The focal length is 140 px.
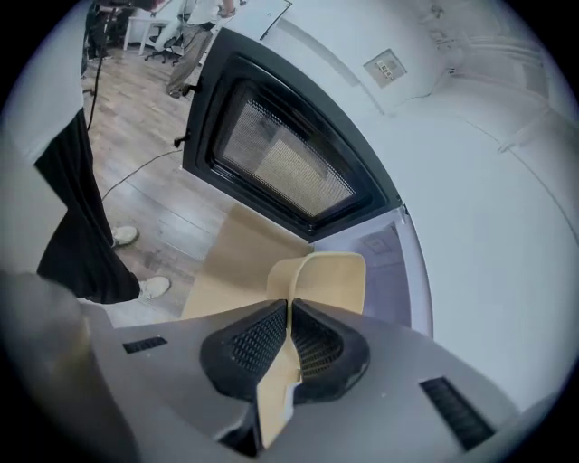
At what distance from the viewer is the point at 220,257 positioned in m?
0.227

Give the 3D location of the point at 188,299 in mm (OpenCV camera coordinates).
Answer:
(-160, 108, 172)

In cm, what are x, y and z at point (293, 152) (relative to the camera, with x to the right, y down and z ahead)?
(0.3, -11.1, 17.9)

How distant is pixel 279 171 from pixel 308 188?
2.29 inches

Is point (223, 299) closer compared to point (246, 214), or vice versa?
point (223, 299)

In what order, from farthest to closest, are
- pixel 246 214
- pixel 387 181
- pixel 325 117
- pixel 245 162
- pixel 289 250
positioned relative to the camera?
pixel 289 250 > pixel 246 214 > pixel 245 162 > pixel 387 181 > pixel 325 117

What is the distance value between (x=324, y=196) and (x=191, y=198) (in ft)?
3.323

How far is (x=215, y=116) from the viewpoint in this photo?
13.4 centimetres

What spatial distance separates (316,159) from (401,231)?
0.185 meters

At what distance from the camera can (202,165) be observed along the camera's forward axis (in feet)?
0.660

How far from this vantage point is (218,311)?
193mm

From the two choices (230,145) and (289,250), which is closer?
(230,145)

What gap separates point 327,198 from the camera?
9.62 inches

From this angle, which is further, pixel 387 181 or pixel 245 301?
pixel 245 301

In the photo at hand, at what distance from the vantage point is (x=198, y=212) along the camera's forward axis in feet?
2.848

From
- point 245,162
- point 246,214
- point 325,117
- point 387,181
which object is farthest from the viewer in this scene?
point 246,214

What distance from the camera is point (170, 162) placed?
2.617ft

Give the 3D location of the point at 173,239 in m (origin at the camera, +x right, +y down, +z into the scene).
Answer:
(-0.747, 0.053, 0.711)

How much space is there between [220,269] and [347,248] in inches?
12.50

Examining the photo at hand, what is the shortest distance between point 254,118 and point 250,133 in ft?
0.077

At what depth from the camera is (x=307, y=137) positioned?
0.155 m

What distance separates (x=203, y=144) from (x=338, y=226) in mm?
292

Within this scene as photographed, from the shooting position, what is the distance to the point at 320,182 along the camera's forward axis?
0.216 metres
